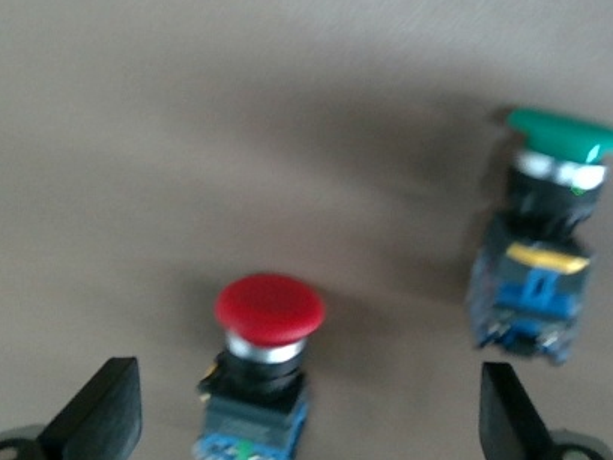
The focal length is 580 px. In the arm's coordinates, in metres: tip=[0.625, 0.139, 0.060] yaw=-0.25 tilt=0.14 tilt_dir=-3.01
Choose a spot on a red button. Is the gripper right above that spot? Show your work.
Red button: at (271, 308)
Going straight down, the gripper lands at: (346, 288)
Error right in the image ≈ -0.024 m
Error up in the image ≈ 0.001 m
Image right, in the arm's axes = (cos(yaw), sin(yaw)) = (cos(-0.25), sin(-0.25)) = (0.969, -0.247)
Image up, in the arm's axes = (-sin(yaw), cos(yaw)) = (0.247, 0.969)
Move = error right · image right + error up · image up = -0.024 · (0.969, -0.247) + 0.001 · (0.247, 0.969) = (-0.023, 0.007) m
Target = tip + move = (0.625, 0.139) + (-0.023, 0.007) = (0.602, 0.146) m
Length of the move = √((-0.023)² + 0.007²) = 0.024 m
Lined up (within 0.02 m)? 0.024 ≥ 0.02, so no
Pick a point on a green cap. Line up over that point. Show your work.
Green cap: at (555, 136)
Going straight down, the gripper lands at: (346, 288)
Error right in the image ≈ 0.070 m
Error up in the image ≈ 0.064 m
Image right, in the arm's axes = (cos(yaw), sin(yaw)) = (cos(-0.25), sin(-0.25)) = (0.969, -0.247)
Image up, in the arm's axes = (-sin(yaw), cos(yaw)) = (0.247, 0.969)
Move = error right · image right + error up · image up = 0.070 · (0.969, -0.247) + 0.064 · (0.247, 0.969) = (0.084, 0.045) m
Target = tip + move = (0.625, 0.139) + (0.084, 0.045) = (0.709, 0.184) m
Length of the move = √(0.084² + 0.045²) = 0.095 m
Lined up to begin with (within 0.02 m)? 0.095 ≥ 0.02, so no
